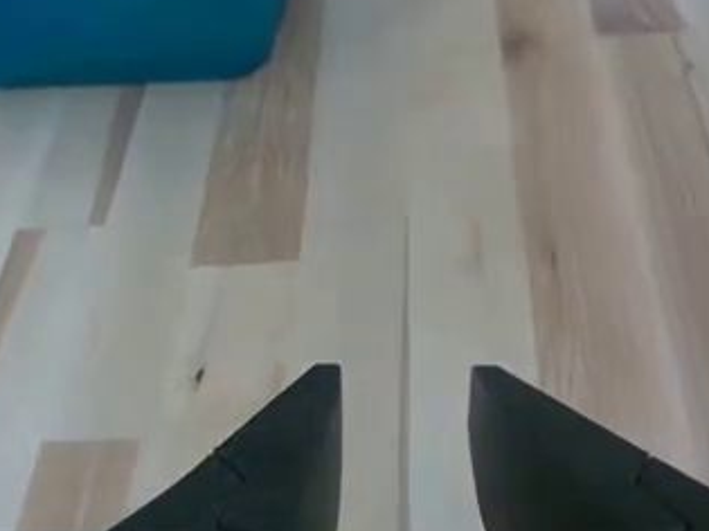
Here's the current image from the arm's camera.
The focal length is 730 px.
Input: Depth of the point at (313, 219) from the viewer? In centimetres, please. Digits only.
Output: 30.5
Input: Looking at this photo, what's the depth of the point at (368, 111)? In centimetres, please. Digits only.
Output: 33.6
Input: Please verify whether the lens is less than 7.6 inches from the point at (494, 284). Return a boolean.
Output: False
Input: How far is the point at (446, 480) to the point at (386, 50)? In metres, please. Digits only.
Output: 0.214
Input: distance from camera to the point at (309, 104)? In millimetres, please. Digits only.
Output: 346
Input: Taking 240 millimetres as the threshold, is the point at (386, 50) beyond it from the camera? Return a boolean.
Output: True
